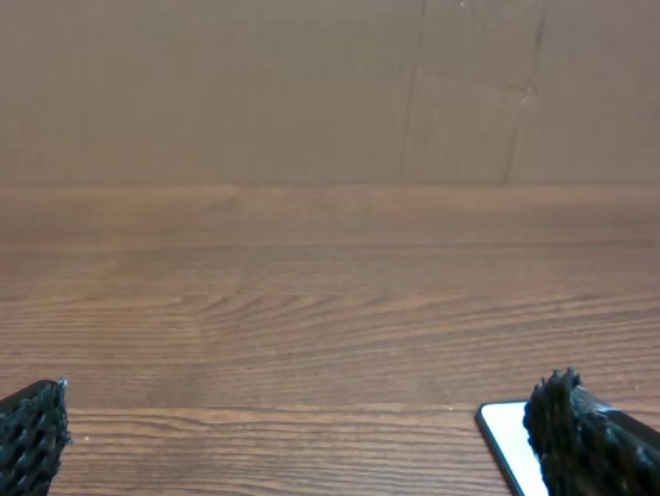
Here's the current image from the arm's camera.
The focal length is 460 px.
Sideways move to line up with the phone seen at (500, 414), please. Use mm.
Right by 135 mm
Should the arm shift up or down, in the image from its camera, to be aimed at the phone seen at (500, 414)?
Down
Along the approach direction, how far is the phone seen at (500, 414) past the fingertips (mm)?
Around 137 mm
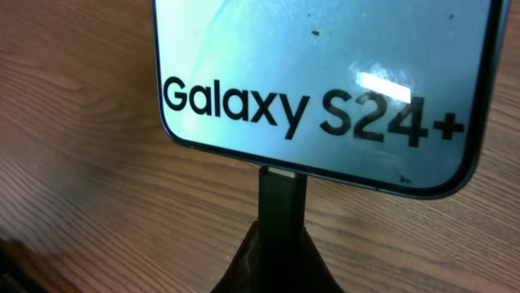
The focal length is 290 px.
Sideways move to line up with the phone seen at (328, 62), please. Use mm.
Right by 8 mm
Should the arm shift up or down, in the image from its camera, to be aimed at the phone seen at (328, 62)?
Up
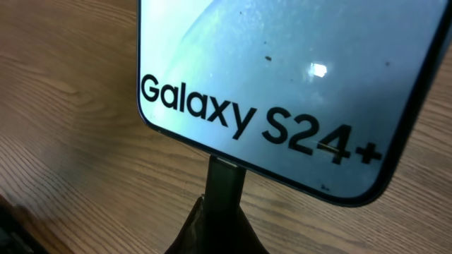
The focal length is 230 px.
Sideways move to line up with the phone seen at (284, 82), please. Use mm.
Right by 14 mm
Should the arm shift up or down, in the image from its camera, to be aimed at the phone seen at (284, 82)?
Up
